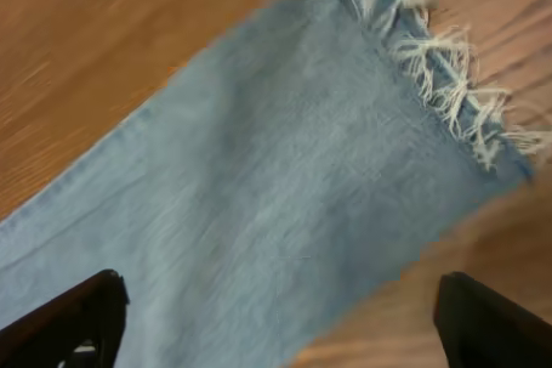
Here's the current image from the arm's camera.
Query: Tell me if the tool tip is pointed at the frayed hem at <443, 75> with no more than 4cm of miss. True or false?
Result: false
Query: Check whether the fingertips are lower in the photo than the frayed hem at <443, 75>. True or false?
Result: true
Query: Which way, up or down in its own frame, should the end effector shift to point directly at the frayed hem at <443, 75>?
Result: up
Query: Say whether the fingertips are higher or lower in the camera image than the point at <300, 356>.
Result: higher
